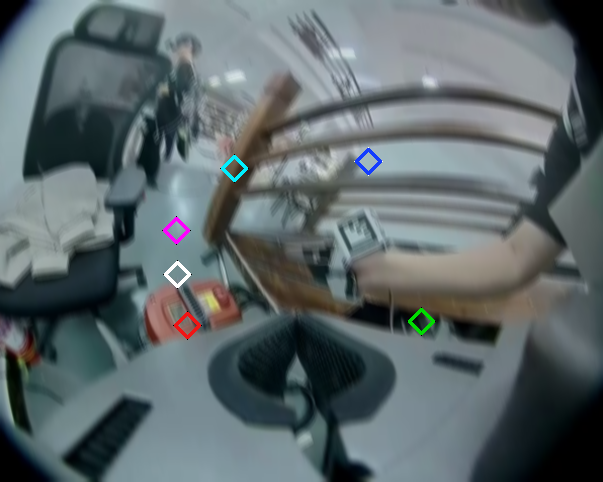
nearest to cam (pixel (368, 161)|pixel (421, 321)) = Pixel (421, 321)
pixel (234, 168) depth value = 887 millimeters
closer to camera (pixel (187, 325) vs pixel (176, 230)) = Pixel (187, 325)
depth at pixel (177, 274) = 797 millimeters
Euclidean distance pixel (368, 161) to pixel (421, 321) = 2107 millimeters
